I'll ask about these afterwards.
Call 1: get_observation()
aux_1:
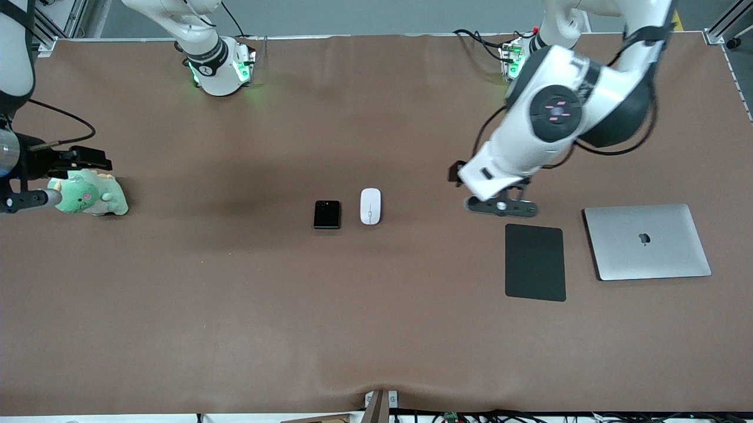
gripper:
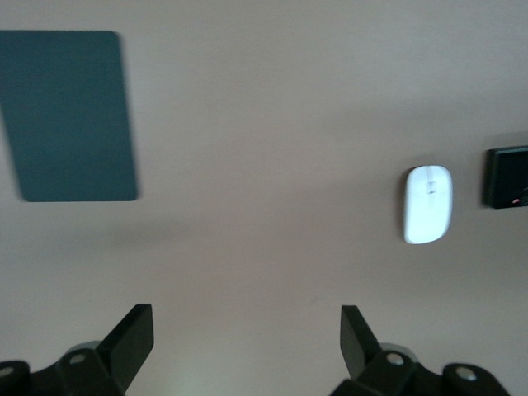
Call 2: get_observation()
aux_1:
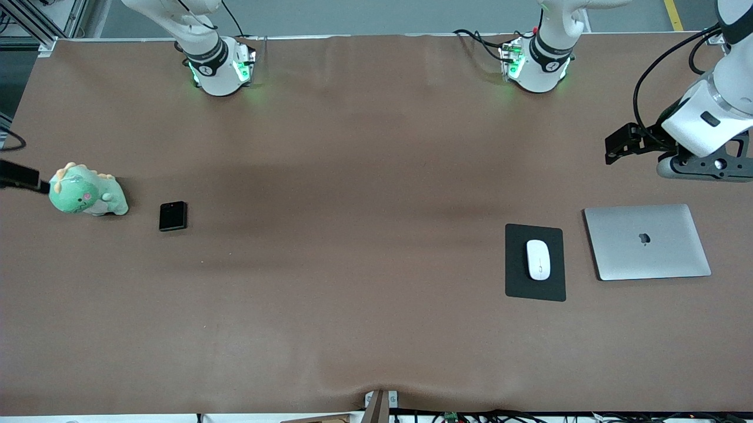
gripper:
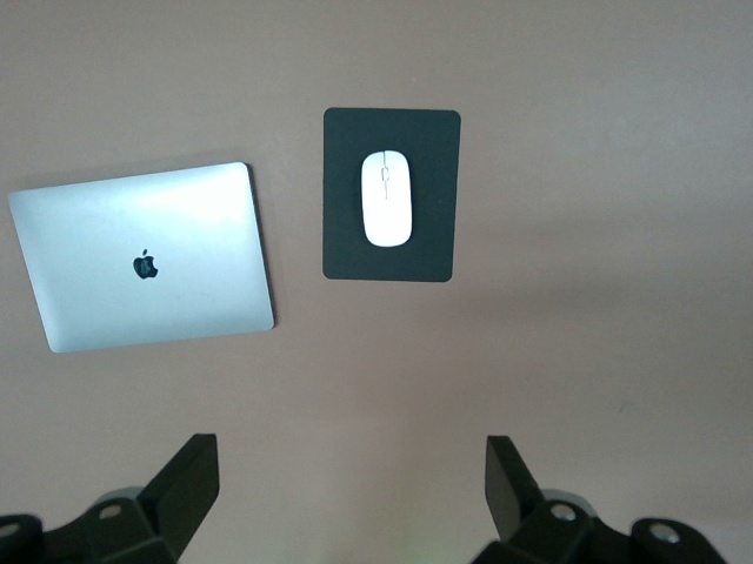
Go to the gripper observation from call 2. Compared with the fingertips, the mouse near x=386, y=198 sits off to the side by 1.7 centimetres to the right.
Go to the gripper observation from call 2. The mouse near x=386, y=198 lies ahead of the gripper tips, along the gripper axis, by 38.6 centimetres.
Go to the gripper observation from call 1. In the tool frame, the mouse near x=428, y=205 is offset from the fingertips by 22.6 centimetres to the right, 3.5 centimetres up and 26.6 centimetres forward.
